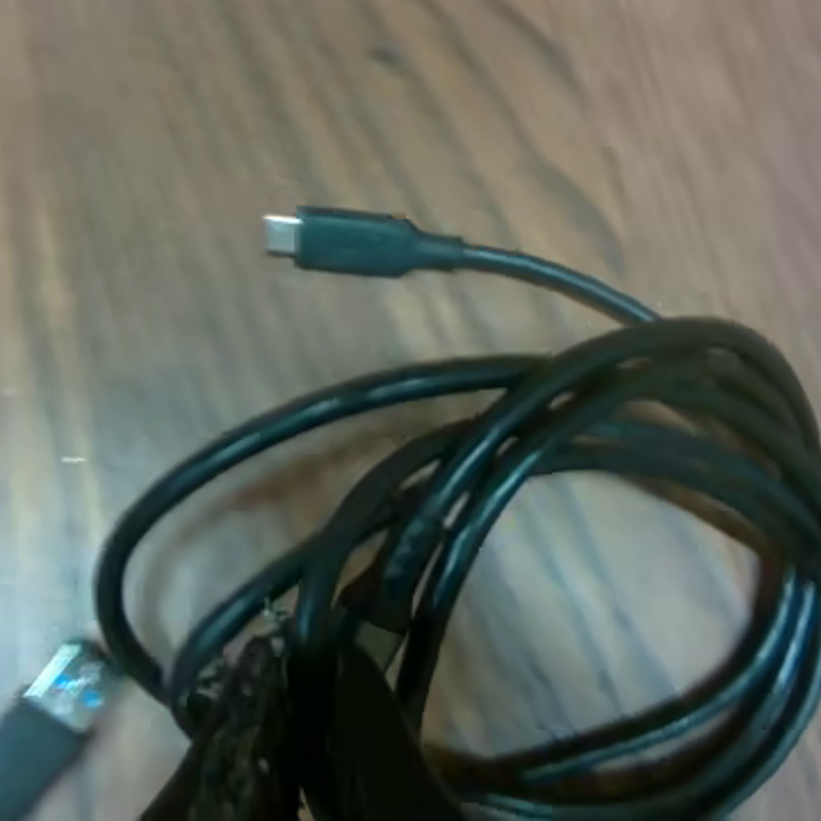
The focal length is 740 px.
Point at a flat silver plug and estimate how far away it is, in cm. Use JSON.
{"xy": [37, 719], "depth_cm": 13.9}
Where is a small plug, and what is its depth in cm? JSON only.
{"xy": [345, 240], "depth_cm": 15.7}
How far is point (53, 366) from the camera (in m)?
0.15
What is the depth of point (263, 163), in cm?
16.2
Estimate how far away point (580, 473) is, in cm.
15.2
